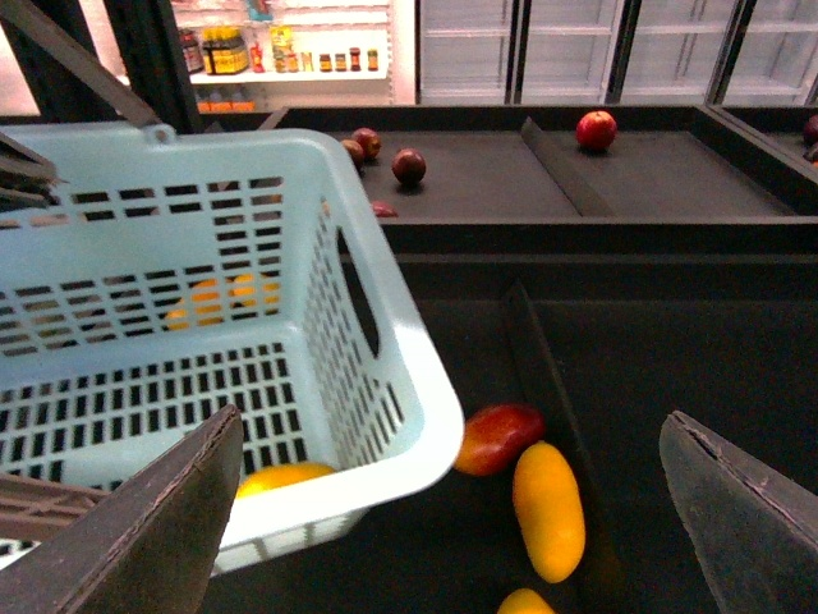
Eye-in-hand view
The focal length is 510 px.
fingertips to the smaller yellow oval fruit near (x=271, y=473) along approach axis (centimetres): 18.3
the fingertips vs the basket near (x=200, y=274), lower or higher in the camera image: lower
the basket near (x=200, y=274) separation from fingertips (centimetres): 39.9
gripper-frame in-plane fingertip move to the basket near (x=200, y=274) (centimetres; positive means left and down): 19.3, 12.4
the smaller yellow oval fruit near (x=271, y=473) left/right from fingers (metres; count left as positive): 0.108
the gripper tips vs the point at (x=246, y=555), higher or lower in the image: higher
